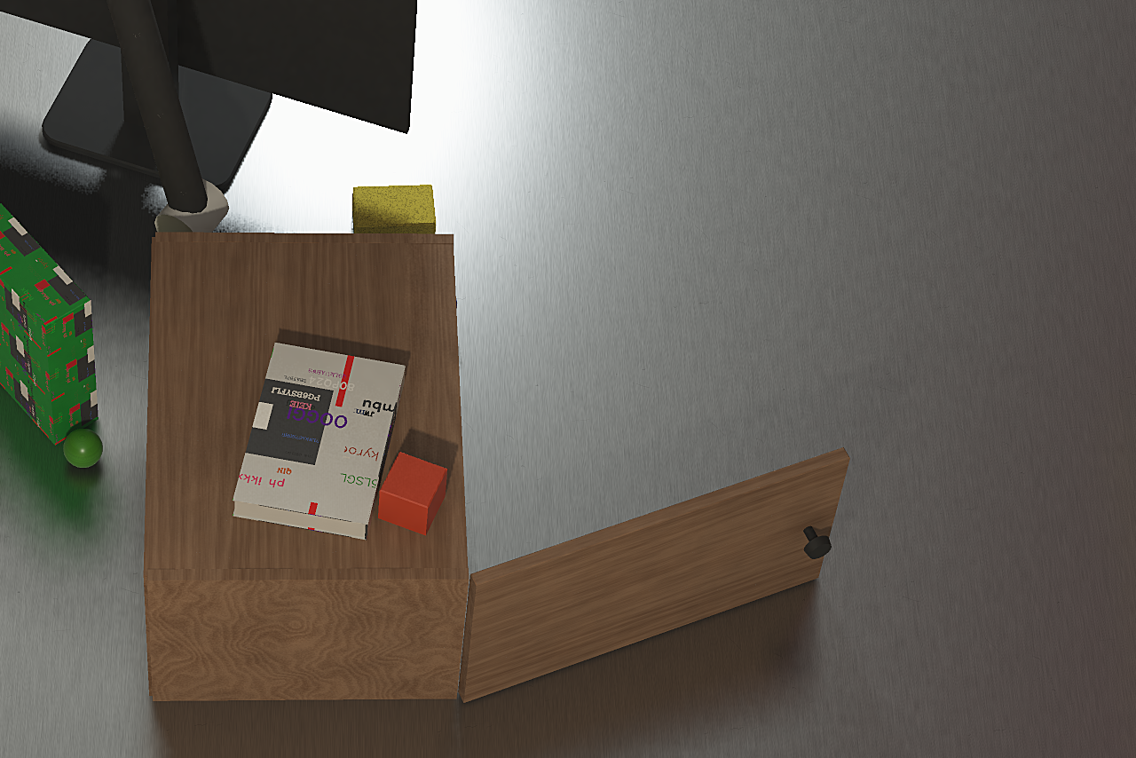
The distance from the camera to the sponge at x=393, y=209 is 3.5 m.
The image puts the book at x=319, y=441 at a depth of 3.0 m.
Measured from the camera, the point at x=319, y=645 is 3.1 m away.
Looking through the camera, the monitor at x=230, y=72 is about 3.5 m away.
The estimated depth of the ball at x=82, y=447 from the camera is 3.3 m.
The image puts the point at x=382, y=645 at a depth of 3.1 m.
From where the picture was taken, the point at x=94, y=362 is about 3.3 m away.
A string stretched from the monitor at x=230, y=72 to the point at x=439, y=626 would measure 0.7 m.
